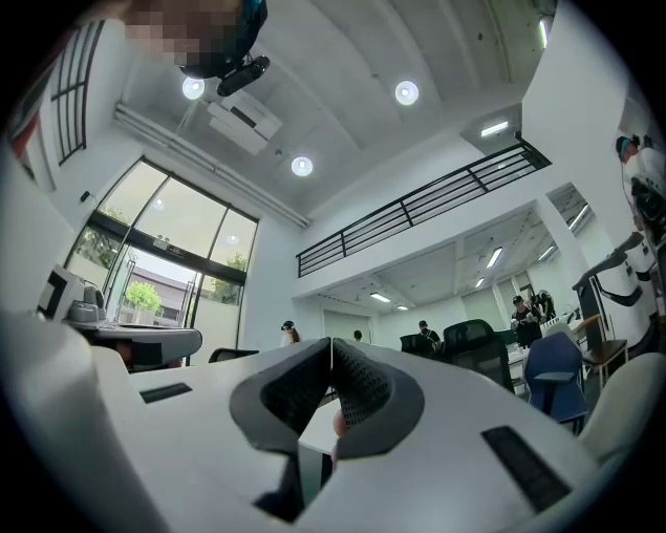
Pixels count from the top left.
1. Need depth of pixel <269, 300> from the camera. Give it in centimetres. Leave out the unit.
332.6
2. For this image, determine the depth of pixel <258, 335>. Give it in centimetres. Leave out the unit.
283.3
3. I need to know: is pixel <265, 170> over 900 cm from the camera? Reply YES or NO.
NO
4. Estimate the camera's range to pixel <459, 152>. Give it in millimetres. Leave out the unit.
2392
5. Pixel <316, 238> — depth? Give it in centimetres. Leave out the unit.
443.1
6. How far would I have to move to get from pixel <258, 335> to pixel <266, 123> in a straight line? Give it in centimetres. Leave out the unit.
440.6
